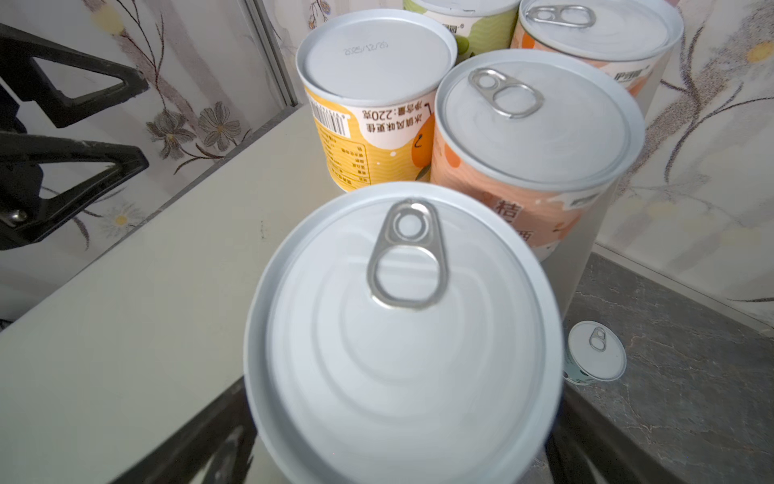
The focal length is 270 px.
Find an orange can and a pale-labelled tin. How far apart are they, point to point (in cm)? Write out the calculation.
Orange can: pixel (541, 126), depth ≈ 10.3 cm
Pale-labelled tin: pixel (404, 348), depth ≈ 6.6 cm
Difference in the image plane ≈ 8.2 cm
Depth difference = 10.3 - 6.6 = 3.7 cm
Total distance = √(difference in the image plane² + depth difference²) = √(8.2² + 3.7²) = 9.0 cm
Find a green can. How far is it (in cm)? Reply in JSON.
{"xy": [479, 22], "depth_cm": 14.9}
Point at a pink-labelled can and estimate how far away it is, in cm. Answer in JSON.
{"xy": [616, 34], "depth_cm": 13.2}
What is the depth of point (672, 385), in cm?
41.4
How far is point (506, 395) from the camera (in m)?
0.060
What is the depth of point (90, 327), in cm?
12.9
